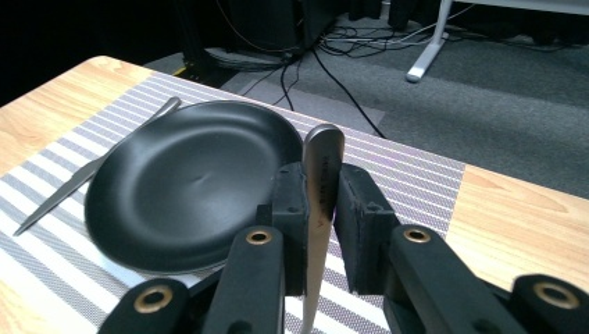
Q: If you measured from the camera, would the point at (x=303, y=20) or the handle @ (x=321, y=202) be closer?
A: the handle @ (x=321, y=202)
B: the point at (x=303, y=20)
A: A
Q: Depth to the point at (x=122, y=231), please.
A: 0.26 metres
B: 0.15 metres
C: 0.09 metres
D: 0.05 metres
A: A
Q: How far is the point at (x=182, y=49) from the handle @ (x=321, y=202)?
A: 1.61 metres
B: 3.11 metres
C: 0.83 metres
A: A
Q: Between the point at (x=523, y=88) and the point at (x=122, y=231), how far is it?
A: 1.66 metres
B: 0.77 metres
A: A
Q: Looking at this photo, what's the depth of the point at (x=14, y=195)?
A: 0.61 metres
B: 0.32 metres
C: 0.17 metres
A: B
